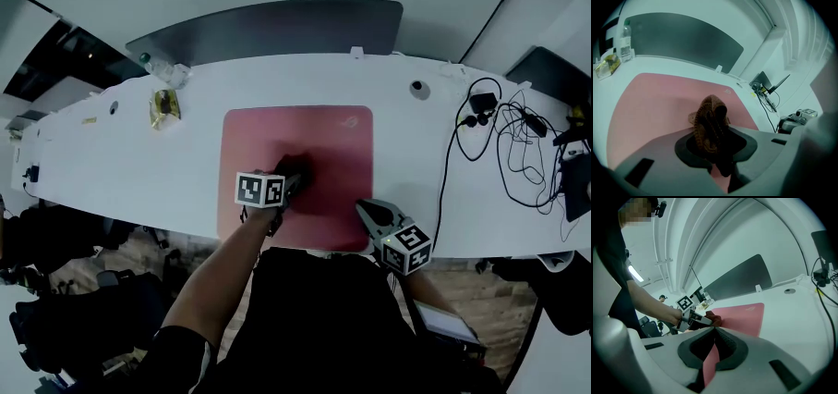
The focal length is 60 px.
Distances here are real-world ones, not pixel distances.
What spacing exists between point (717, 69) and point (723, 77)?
3.05 inches

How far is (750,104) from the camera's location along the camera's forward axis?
1.032ft

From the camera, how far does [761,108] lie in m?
0.377

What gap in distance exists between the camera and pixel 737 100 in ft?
0.876

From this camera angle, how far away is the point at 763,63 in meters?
0.544

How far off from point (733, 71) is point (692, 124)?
0.838 metres

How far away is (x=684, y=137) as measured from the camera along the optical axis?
0.061m

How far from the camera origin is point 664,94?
4.75 inches

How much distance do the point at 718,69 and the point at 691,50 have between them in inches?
8.50

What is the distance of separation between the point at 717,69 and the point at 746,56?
579mm

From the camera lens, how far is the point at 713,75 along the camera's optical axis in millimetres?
330

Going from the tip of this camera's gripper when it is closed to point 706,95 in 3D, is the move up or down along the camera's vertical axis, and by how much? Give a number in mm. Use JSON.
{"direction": "up", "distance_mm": 63}

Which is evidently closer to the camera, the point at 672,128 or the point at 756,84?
the point at 672,128

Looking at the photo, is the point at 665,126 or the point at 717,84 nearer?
the point at 665,126

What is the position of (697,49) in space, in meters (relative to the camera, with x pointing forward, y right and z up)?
(0.258, -0.099, 0.271)

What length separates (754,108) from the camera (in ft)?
1.026

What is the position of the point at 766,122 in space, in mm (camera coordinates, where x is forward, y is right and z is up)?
(282, 334, -158)

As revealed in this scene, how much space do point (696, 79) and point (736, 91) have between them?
9.57 inches

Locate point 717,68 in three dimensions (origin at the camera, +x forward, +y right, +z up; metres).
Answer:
(0.389, 0.012, 0.210)

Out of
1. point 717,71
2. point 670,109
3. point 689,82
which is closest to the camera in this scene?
point 670,109

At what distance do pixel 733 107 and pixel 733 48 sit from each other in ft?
1.218

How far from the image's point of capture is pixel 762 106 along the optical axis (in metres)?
0.346

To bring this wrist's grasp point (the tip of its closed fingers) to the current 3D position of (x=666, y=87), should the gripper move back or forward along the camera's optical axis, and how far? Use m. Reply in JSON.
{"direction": "forward", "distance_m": 0.026}

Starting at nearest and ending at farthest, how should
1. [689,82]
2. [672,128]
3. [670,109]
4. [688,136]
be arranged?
[688,136], [672,128], [670,109], [689,82]

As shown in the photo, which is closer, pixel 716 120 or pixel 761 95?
pixel 716 120

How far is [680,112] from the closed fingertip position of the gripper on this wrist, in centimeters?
8.8

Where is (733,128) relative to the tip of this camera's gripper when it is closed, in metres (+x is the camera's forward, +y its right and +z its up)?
(-0.026, 0.021, 0.003)
